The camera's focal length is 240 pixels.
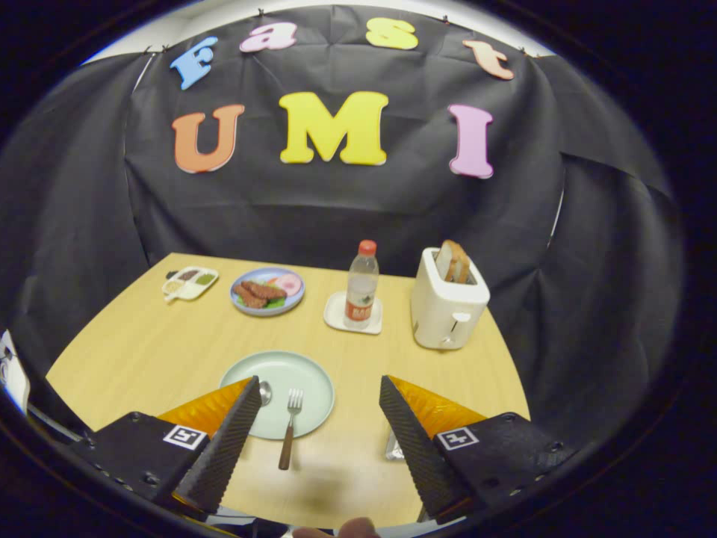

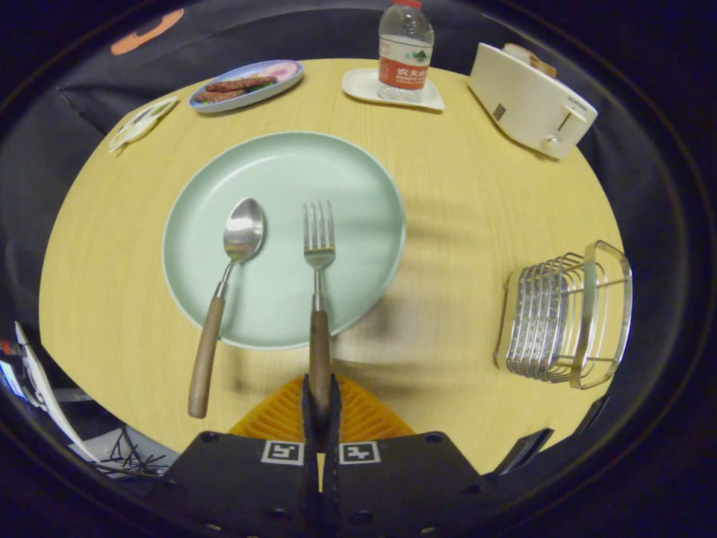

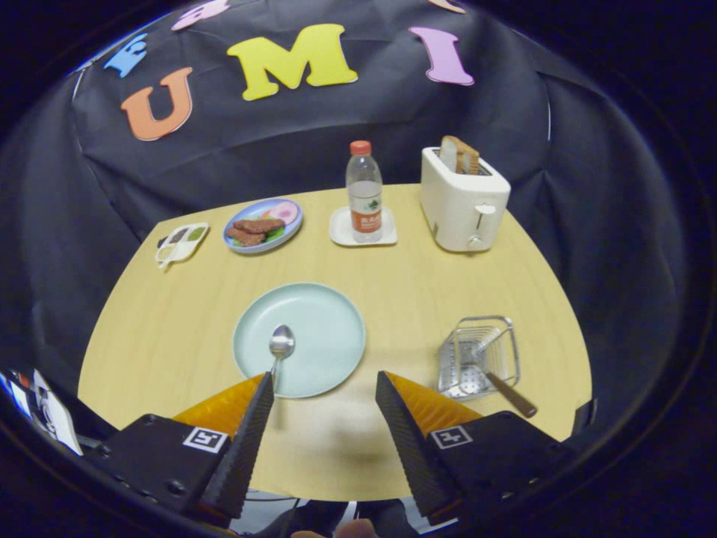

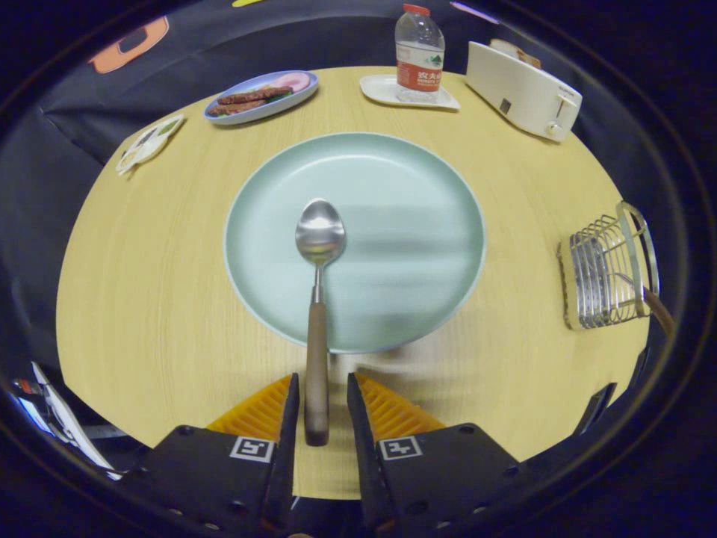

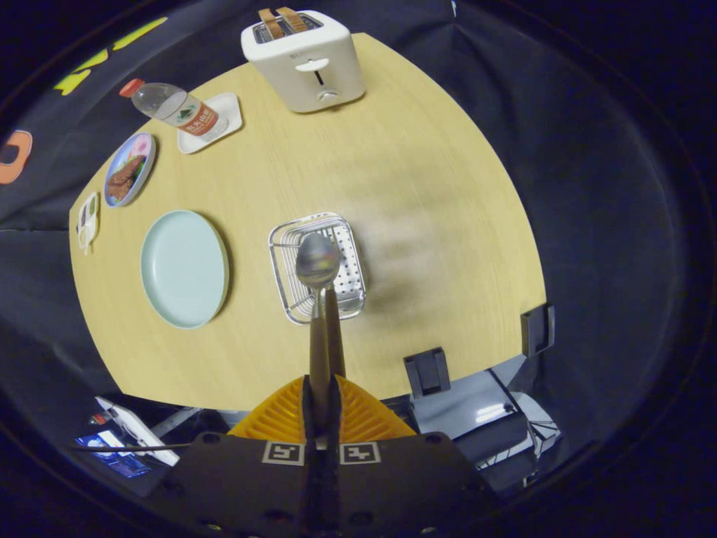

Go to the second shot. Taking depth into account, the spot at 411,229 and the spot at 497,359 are 141 millimetres apart.
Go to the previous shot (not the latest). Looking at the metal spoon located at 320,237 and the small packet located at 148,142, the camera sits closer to the metal spoon.
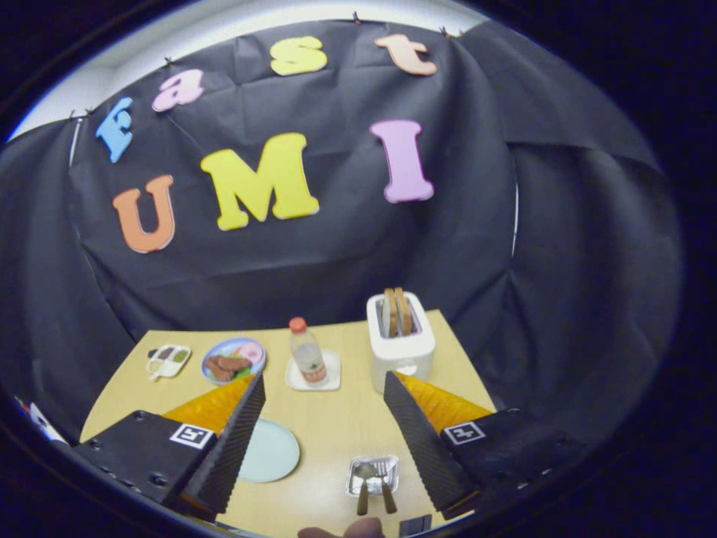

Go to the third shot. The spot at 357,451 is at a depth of 206 millimetres.
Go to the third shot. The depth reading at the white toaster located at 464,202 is 346 millimetres.
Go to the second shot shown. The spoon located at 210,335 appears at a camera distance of 129 millimetres.
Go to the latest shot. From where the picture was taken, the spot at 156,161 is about 521 millimetres away.
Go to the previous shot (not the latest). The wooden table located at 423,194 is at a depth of 287 millimetres.
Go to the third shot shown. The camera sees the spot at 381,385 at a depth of 136 millimetres.
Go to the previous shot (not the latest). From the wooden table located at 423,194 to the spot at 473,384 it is 1197 millimetres.
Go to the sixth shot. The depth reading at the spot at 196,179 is 592 millimetres.
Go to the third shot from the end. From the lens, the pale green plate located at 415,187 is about 195 millimetres away.
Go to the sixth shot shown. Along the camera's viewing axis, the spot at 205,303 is 753 millimetres out.
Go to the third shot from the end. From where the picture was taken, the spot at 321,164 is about 204 millimetres away.
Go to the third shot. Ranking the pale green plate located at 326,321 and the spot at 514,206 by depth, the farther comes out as the spot at 514,206.
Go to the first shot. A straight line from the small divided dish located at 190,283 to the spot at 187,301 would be 72 millimetres long.
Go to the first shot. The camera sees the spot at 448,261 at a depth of 476 millimetres.
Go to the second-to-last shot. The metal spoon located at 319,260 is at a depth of 184 millimetres.
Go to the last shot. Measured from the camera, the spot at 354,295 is 827 millimetres away.
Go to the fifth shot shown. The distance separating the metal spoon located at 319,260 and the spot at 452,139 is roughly 288 millimetres.
